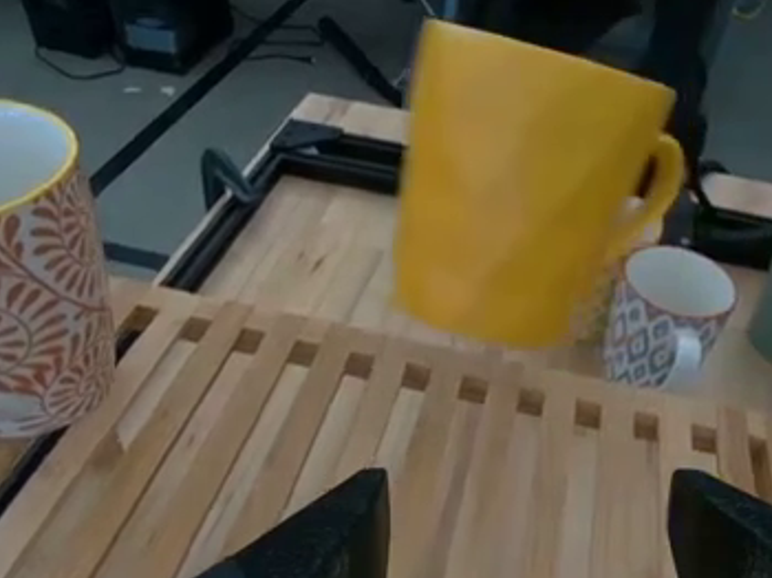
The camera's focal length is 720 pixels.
Question: how far do I still have to push forward to be even with the yellow mug
Give it in inches. Roughly is fine. Say it as you would aloud.
Answer: Five inches.

